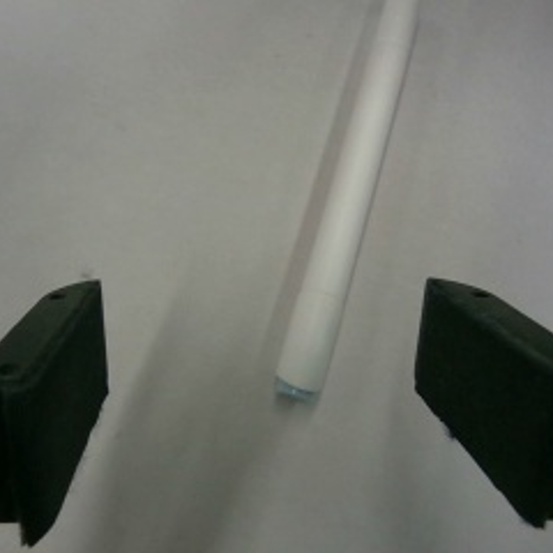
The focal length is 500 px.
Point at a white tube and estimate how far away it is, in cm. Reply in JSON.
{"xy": [319, 305], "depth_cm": 13.7}
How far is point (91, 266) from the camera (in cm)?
14.4
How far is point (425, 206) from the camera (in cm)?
16.0
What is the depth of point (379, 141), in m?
0.158
